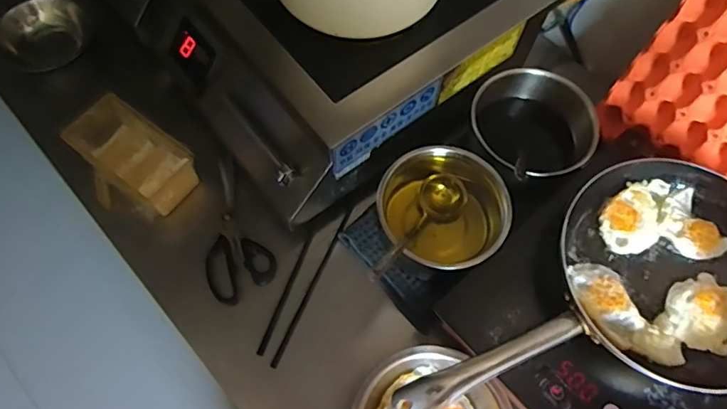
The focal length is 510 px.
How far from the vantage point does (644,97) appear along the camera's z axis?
0.774 m

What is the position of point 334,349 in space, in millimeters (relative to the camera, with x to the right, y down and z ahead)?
(-45, 224, 777)

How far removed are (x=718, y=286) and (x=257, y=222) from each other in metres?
0.613

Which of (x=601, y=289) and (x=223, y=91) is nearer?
(x=601, y=289)

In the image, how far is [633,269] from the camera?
2.129 ft

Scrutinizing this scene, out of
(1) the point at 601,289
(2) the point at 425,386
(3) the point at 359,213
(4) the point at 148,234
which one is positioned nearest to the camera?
(2) the point at 425,386

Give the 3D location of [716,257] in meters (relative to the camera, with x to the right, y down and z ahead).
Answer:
(0.451, 0.068, 0.662)

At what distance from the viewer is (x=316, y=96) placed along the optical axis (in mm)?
644

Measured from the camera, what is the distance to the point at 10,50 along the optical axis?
0.770 meters

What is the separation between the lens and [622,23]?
84.2 centimetres

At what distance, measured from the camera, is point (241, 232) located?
746mm

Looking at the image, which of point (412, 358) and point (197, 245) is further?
point (197, 245)

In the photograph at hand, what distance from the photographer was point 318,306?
744 millimetres

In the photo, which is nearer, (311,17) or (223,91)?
(311,17)

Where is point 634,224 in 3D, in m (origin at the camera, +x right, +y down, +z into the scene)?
(0.350, 0.026, 0.669)

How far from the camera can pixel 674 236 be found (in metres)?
0.668

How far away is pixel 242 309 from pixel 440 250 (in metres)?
0.296

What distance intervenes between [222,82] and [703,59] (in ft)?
2.166

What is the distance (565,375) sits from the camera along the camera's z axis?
608 mm

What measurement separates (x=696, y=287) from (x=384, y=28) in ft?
1.659

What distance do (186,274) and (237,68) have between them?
30.9 centimetres

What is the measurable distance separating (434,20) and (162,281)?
2.152 ft

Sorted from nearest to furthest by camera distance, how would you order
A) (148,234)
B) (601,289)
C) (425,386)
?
1. (425,386)
2. (601,289)
3. (148,234)
